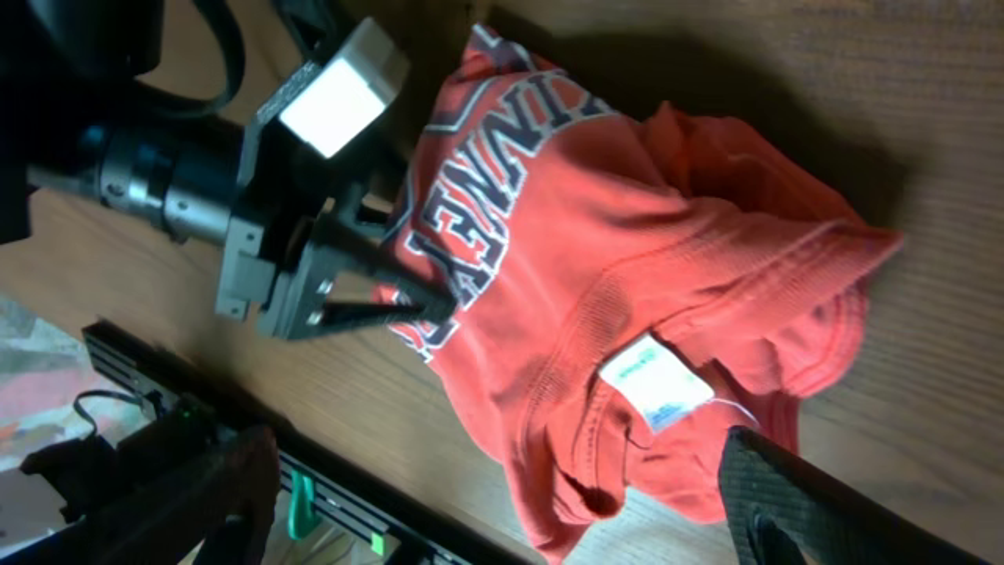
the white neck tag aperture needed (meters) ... 0.035
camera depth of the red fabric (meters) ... 0.176
